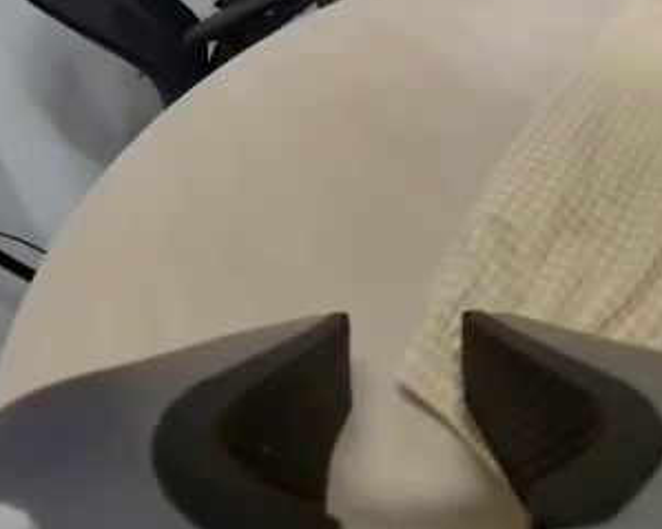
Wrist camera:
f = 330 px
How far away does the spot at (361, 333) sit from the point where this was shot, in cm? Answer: 14.6 centimeters
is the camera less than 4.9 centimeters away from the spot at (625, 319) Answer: no
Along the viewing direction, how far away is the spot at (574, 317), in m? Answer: 0.112 meters
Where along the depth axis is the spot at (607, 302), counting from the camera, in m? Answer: 0.108 meters
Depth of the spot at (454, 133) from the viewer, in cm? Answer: 16.3 centimeters
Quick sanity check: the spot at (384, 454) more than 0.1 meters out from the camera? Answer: yes
